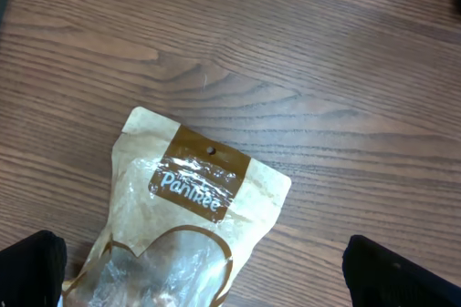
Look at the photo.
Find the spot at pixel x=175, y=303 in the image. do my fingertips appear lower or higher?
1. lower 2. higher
2. higher
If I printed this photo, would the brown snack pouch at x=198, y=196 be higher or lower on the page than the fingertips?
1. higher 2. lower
1. higher
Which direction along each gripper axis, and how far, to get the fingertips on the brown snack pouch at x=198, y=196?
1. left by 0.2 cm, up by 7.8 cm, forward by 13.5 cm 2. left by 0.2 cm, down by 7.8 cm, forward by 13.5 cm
2. left by 0.2 cm, down by 7.8 cm, forward by 13.5 cm
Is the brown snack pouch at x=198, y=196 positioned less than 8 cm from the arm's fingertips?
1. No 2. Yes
1. No
